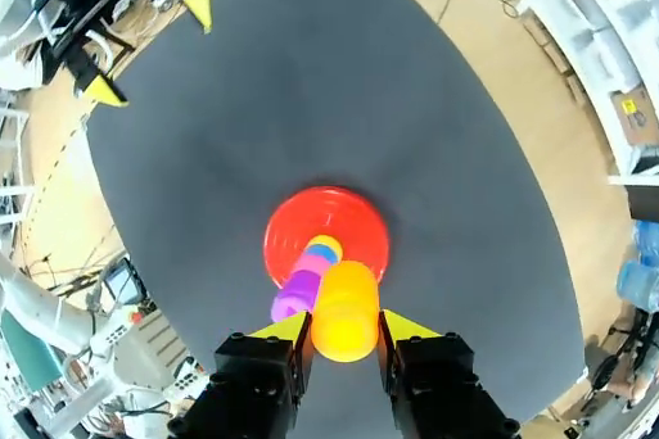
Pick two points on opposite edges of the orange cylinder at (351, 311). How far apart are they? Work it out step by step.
Physical size ≈ 2.9 cm
Endpoints: (314, 311), (378, 311)
Size in pixels = 378 − 314 = 64 px
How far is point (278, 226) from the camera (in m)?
0.35
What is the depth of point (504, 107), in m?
1.03
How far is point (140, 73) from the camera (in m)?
0.34
